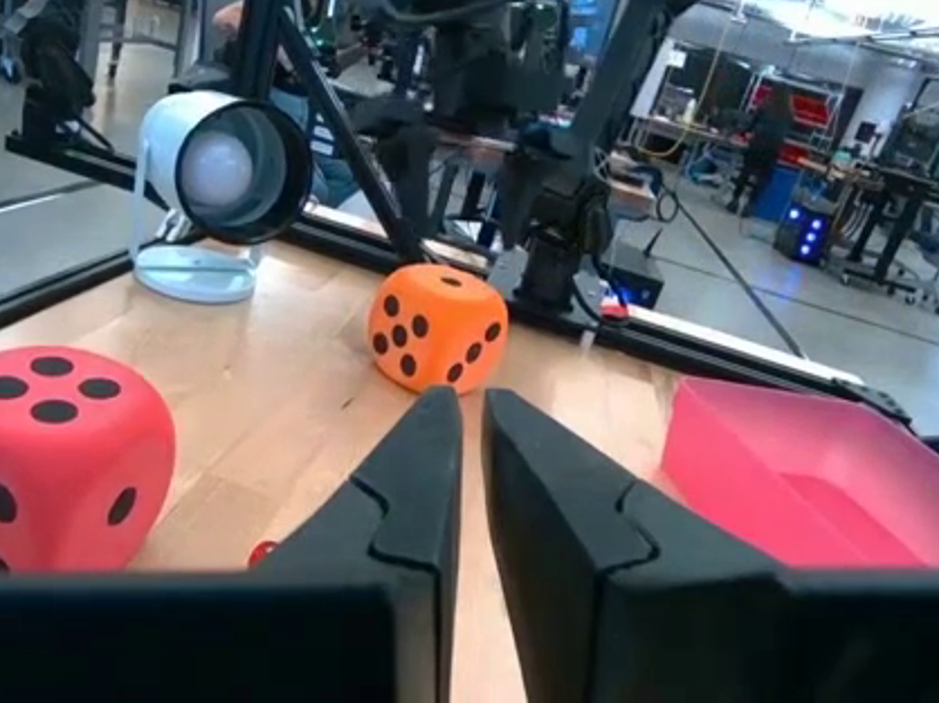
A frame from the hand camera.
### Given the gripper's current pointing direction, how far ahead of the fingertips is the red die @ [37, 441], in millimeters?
137 millimeters.

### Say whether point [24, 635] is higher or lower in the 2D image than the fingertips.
Lower.

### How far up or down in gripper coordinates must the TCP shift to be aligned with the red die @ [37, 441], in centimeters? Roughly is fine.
Down 9 centimeters.

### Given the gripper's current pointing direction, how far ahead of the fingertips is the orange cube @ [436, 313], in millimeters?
382 millimeters.

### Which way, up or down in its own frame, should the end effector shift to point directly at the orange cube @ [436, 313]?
Down.

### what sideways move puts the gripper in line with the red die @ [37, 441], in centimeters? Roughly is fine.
Left 15 centimeters.

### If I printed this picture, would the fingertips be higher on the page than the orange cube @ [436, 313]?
No.

